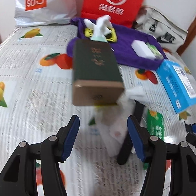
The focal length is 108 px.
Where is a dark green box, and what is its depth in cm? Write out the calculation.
Pixel: (95, 66)
Edge pixels: (72, 72), (120, 72)
Size in pixels = 120 - 72 = 48 px
Physical size ≈ 7.6 cm
Depth = focal length * physical size / size in pixels = 108 * 7.6 / 48 = 17.1 cm
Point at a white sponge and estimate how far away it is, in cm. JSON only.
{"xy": [142, 48], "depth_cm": 31.3}
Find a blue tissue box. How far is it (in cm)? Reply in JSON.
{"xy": [177, 83], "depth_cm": 24.3}
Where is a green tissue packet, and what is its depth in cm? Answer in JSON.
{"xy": [156, 126], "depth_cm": 19.6}
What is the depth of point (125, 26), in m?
0.403
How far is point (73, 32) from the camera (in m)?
0.321
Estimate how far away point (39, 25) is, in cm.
30.0
